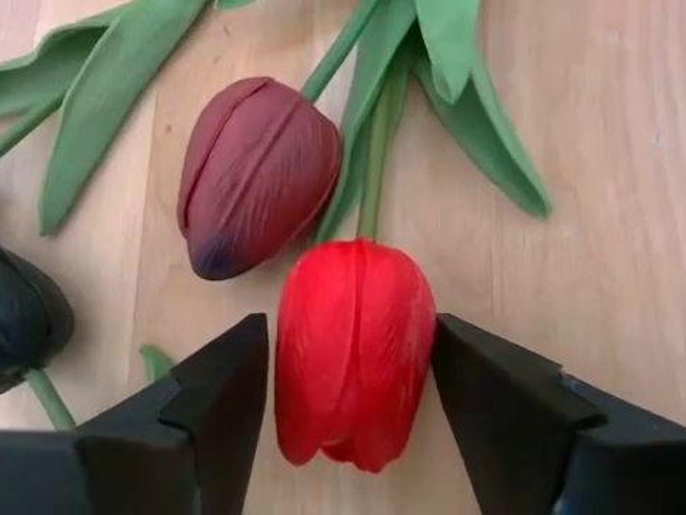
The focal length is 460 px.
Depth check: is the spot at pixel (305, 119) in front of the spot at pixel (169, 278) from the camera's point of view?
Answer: yes
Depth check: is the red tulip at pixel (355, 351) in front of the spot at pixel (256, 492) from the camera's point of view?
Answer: yes
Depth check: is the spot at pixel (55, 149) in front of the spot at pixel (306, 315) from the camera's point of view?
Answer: no
